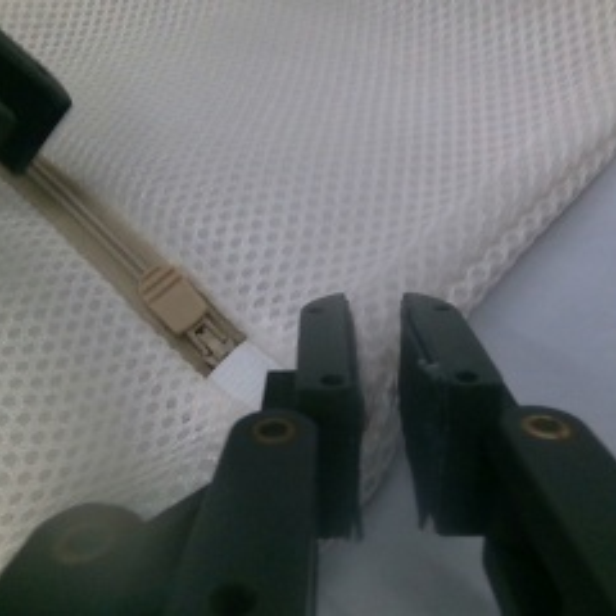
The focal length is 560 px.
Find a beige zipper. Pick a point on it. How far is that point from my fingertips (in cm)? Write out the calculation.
Where the fingertips would meet: at (369, 340), depth ≈ 11.2 cm
Beige zipper: at (155, 286), depth ≈ 11.5 cm
Forward = object depth - fingertip depth = 11.5 - 11.2 = 0.3 cm
Right of the fingertips ≈ -4.4 cm
Down from the fingertips ≈ -1.1 cm
Distance = sqrt(forward^2 + right^2 + down^2) = sqrt(0.3^2 + (-4.4)^2 + (-1.1)^2) = 4.5 cm
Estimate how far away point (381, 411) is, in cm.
9.7
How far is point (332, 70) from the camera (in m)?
0.167
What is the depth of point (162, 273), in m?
0.117
